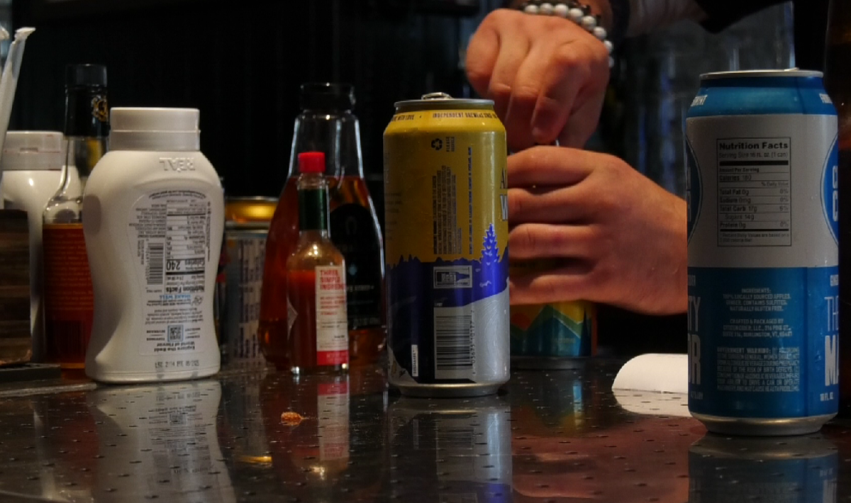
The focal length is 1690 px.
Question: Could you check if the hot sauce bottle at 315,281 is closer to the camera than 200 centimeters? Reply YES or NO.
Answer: YES.

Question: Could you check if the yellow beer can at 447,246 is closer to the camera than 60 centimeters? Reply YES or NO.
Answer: NO.

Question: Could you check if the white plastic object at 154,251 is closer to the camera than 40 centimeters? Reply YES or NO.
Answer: NO.

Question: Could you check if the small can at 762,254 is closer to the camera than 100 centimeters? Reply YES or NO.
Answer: YES.

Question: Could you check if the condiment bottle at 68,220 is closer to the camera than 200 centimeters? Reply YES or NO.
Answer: YES.

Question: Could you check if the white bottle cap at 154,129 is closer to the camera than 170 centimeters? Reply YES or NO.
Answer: YES.

